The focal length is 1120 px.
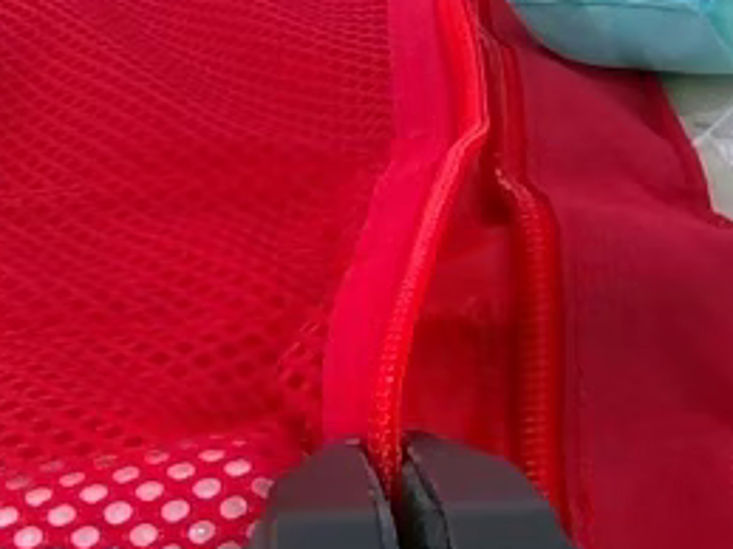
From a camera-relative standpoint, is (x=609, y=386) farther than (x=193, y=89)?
No

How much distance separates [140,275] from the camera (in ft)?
0.531

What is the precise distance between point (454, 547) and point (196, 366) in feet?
0.244

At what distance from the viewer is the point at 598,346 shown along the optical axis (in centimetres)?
14.9

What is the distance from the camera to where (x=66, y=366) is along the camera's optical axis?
0.471 feet

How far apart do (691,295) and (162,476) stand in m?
0.080

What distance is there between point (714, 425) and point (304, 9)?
0.129 metres

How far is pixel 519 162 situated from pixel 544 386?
2.03 inches

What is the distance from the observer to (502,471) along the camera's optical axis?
0.087 metres

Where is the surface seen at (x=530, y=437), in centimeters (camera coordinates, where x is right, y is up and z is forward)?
(2.0, -2.0, 13.5)

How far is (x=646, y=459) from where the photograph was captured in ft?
0.454

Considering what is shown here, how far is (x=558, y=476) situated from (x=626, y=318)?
31mm

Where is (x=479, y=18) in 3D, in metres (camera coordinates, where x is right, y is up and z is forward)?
(0.022, 0.050, 0.227)

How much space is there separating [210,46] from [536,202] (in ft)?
0.284

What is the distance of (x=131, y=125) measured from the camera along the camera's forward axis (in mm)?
197

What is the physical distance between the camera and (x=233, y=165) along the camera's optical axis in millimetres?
185

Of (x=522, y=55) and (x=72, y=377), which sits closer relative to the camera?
(x=72, y=377)

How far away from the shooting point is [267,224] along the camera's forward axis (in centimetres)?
17.1

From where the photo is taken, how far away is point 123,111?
200 millimetres

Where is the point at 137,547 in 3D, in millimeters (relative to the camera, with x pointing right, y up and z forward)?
(-24, -29, 113)
